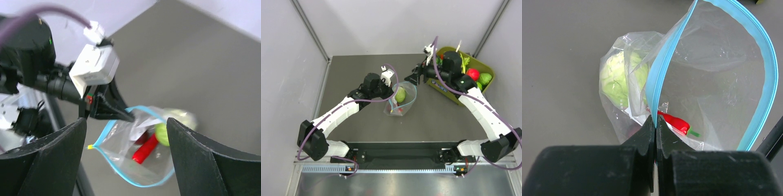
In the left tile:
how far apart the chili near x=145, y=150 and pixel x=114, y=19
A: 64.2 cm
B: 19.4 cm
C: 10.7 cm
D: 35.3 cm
A
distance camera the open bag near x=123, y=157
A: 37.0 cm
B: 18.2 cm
A
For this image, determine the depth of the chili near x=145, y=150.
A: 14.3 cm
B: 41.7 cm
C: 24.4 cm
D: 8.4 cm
B
